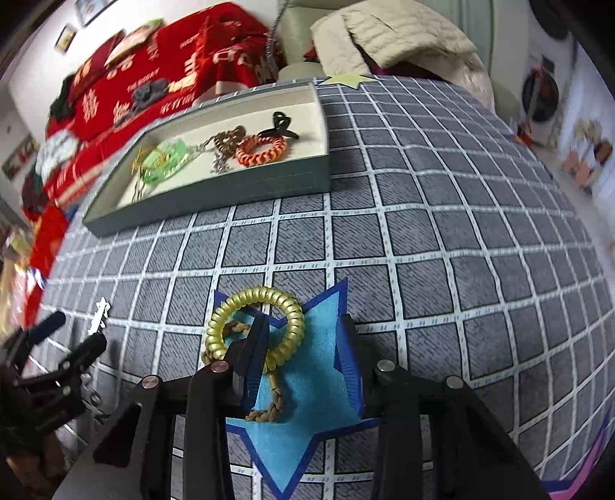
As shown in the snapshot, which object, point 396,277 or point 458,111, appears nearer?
point 396,277

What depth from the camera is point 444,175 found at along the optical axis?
6.90 inches

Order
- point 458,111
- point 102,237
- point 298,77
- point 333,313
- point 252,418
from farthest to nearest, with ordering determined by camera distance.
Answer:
point 298,77 → point 458,111 → point 102,237 → point 333,313 → point 252,418

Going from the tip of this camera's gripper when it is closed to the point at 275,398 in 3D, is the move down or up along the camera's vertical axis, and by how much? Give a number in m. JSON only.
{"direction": "down", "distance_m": 0.034}

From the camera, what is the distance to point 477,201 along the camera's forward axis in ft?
0.51

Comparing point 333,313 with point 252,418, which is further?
point 333,313

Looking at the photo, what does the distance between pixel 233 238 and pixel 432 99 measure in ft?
1.23

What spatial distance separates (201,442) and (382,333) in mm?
107

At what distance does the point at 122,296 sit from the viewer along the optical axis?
0.541 ft

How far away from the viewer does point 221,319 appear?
12.8 cm

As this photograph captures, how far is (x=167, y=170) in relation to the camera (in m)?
0.23

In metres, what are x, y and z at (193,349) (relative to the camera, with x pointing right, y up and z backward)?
(-0.069, -0.055, -0.133)

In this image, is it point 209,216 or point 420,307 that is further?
point 209,216

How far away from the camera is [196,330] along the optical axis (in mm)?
140

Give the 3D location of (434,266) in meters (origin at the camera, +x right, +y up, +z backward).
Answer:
(0.086, -0.002, -0.135)

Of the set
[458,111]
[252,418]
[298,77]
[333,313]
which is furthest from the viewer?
[298,77]

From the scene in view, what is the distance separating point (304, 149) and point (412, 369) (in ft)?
0.69

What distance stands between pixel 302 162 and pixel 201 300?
0.12 meters

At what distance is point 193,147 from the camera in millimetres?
260

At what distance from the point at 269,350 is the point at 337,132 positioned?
0.23 m

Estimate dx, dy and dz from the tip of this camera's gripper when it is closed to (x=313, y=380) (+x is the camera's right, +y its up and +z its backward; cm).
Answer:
(0.6, -2.6, 1.4)

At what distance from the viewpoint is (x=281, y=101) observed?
0.927ft

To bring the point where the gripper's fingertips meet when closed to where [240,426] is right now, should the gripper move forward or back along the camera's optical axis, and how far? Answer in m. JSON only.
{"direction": "back", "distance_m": 0.024}

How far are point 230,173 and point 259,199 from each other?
3.5 cm

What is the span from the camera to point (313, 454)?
0.09 metres

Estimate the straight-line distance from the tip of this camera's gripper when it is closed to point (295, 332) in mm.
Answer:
8

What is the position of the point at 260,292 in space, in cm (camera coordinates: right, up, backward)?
(-2.4, -1.8, -13.9)
